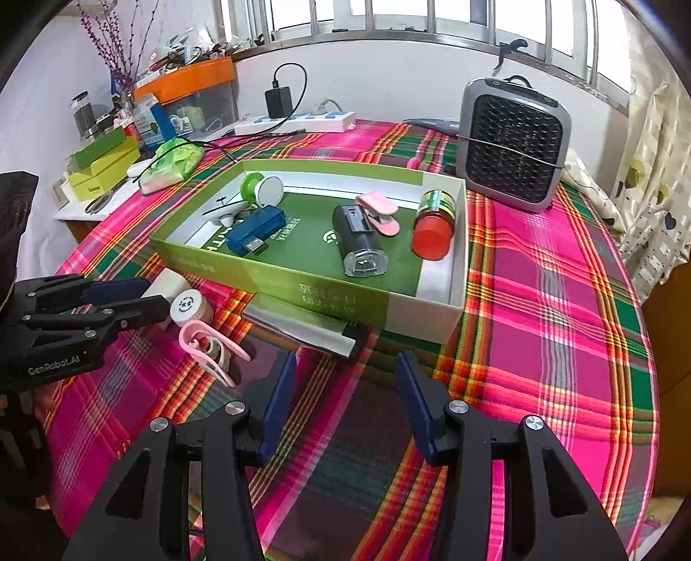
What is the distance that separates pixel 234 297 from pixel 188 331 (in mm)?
44

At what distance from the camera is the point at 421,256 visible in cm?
18.4

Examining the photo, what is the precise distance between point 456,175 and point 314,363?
24.8cm

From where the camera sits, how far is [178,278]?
0.166 metres

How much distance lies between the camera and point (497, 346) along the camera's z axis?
0.138 meters

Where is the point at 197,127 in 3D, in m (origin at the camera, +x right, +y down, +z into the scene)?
(-0.375, -0.417, 0.510)

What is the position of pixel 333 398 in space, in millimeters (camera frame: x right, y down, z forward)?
(-5, 56, 129)

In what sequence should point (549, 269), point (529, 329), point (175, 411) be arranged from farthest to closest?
point (549, 269) → point (529, 329) → point (175, 411)

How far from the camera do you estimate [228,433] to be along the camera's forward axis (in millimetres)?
63

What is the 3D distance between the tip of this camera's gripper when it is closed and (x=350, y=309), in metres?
0.031

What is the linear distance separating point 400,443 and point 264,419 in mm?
73

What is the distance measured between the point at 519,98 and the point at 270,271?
25.7 centimetres

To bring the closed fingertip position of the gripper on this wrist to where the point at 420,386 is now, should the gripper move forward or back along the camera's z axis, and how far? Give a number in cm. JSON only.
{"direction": "back", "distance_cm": 4.2}

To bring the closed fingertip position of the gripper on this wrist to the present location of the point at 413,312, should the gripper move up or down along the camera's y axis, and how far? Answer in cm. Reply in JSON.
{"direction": "up", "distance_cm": 2.5}

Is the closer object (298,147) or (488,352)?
(488,352)

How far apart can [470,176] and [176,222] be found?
29.0 cm

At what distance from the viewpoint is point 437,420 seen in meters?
0.071

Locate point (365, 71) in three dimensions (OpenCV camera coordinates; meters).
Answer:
(0.050, -0.510, 0.463)

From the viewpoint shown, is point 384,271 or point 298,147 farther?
point 298,147

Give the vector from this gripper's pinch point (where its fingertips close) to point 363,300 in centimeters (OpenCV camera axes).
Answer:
(0.9, -3.1, 0.7)

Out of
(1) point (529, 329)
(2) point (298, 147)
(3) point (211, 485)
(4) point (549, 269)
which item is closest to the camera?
(3) point (211, 485)

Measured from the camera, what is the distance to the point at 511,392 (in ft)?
0.389

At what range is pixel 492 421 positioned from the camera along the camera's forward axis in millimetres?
69

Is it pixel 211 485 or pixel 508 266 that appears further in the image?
pixel 508 266

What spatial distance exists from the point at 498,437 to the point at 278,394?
7.5 cm

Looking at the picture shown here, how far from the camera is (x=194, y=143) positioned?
14.81 inches

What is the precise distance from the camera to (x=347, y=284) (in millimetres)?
131
